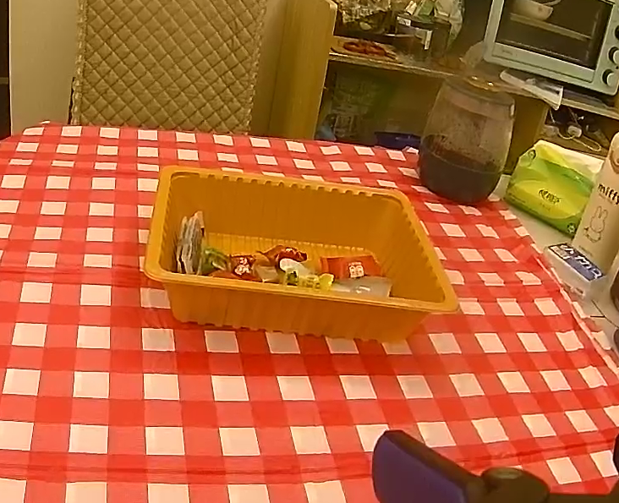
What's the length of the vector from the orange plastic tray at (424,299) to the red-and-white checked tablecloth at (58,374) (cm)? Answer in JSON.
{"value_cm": 33.4}
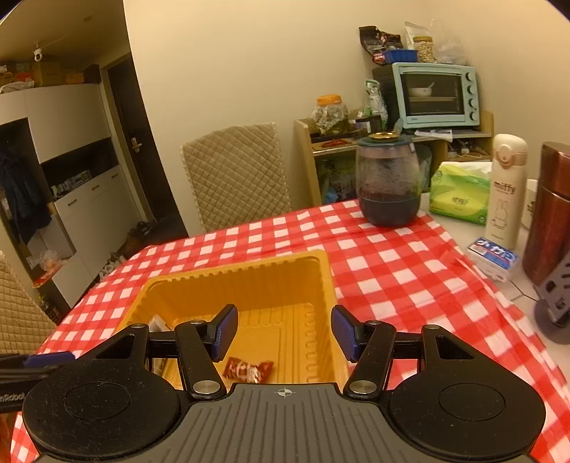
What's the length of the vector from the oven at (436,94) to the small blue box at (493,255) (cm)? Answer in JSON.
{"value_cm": 99.3}
